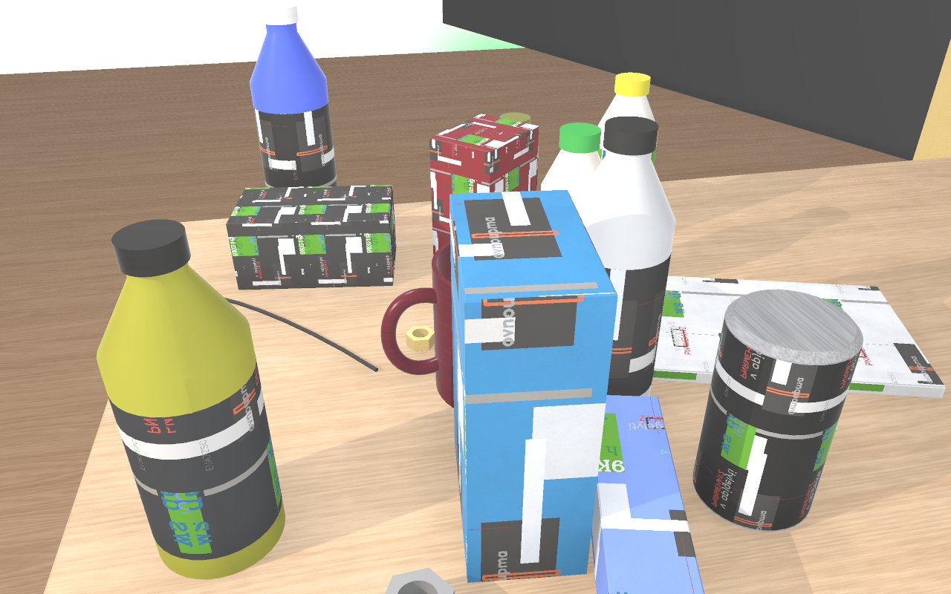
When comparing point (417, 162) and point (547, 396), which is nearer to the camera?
point (547, 396)

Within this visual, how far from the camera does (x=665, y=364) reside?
53.8 centimetres

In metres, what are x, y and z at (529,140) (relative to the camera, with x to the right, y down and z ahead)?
(0.047, -0.135, 0.654)

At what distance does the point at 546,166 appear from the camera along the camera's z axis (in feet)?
10.45

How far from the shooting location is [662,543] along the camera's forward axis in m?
0.36

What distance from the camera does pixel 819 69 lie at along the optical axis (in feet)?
11.25

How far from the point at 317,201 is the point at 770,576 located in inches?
17.64

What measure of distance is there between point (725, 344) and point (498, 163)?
0.29 metres

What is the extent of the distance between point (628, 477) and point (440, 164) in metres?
0.34

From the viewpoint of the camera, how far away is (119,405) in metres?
0.34

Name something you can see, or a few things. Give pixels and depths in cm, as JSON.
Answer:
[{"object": "box", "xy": [313, 237], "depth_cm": 62.3}, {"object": "nut", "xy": [420, 338], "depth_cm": 56.5}]

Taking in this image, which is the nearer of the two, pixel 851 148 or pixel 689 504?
pixel 689 504

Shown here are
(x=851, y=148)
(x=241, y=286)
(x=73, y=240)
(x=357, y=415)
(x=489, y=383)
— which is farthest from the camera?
(x=851, y=148)

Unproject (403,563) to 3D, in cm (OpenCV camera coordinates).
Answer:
(-3.8, 14.2, 40.2)

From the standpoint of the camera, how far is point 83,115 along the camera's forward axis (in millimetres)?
3787

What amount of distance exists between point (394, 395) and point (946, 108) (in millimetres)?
1935

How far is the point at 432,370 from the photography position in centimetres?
51.1

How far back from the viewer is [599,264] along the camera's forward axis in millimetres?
328
